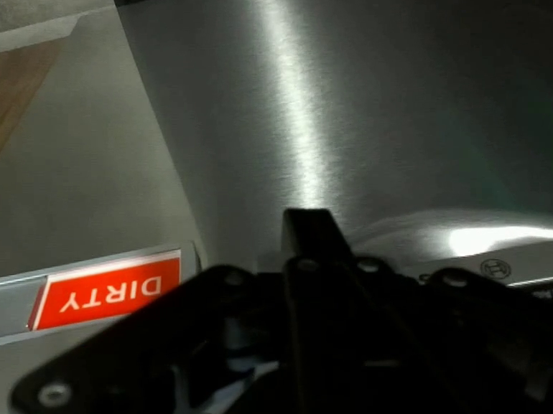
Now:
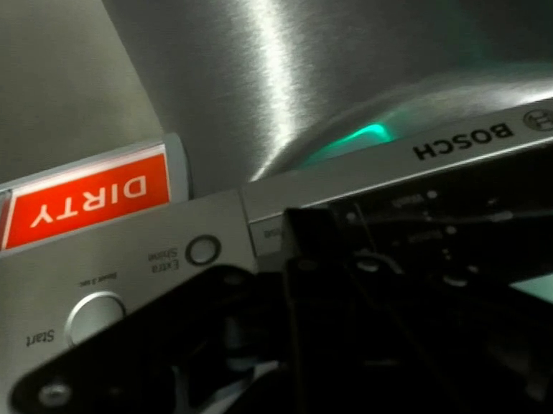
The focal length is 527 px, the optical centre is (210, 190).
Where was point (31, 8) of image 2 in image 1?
[83, 106]
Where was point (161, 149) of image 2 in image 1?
[178, 254]
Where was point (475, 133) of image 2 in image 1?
hidden
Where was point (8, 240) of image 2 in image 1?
[39, 322]
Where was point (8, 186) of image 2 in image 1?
[45, 273]
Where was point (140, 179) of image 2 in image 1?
[156, 279]
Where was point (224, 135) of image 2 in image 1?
[233, 246]
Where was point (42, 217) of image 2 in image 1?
[70, 303]
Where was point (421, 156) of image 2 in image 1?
hidden
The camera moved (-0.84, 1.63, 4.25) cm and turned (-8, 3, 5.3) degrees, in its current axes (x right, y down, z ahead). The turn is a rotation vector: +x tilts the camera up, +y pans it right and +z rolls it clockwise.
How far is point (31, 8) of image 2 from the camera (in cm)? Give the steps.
Match in image 1: (83, 106)
Lens distortion: small
With the camera's turn undone = (83, 106) rotated by (8, -3, -5.3) degrees = (38, 41)
Shift in y = 41 - 8 = 33 px
Pixels from centre = 41 - 190 = -149 px
Depth = (focal length · move down - pixels from centre · move ahead) / shift = (527 · 1.63 - (-149) · 4.25) / 33 = (859.01 - (-633.25)) / 33 = 1492.26 / 33 = 45.2 cm
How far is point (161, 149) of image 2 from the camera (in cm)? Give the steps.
Match in image 1: (178, 254)
Lens distortion: small
With the camera's turn undone = (178, 254) rotated by (8, -3, -5.3) degrees = (153, 184)
Shift in y = 184 - 149 = 35 px
Pixels from centre = 184 - 190 = -6 px
Depth = (focal length · move down - pixels from centre · move ahead) / shift = (527 · 1.63 - (-6) · 4.25) / 35 = (859.01 - (-25.5)) / 35 = 884.51 / 35 = 25.3 cm
